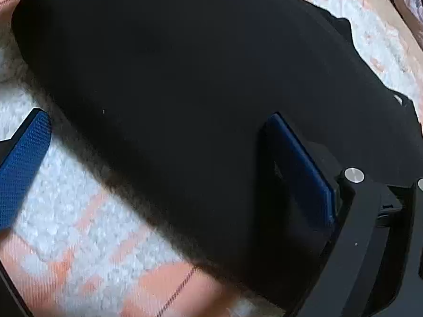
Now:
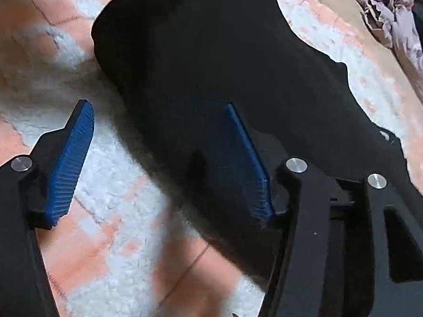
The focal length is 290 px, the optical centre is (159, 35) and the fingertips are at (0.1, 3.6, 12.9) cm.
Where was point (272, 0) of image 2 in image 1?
out of view
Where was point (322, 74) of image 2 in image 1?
[326, 35]
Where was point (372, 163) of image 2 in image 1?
[390, 137]
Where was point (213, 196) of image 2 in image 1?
[196, 208]
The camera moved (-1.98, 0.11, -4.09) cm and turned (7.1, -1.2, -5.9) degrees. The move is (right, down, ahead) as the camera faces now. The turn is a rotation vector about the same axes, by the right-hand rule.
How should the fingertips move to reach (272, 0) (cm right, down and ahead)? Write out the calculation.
Same point in image 1: out of view, so can't triangulate
Depth by eye ≈ 27.5 cm
Right of the camera ≈ 11.4 cm
Down from the camera ≈ -3.5 cm
Offset = (right, down, depth) − fingertips = (11.4, -3.5, 27.5) − (0.1, 3.6, 12.9) = (11.3, -7.1, 14.6) cm
Between the fingers? no
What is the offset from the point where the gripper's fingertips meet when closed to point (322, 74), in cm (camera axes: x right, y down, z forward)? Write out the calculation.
Same point in image 1: (326, 35)
Lens distortion: too large to triangulate
Depth by eye ≈ 23.5 cm
Right of the camera ≈ 15.0 cm
Down from the camera ≈ 3.6 cm
Offset = (right, down, depth) − fingertips = (15.0, 3.6, 23.5) − (0.1, 3.6, 12.9) = (14.9, 0.0, 10.6) cm
Between the fingers? no
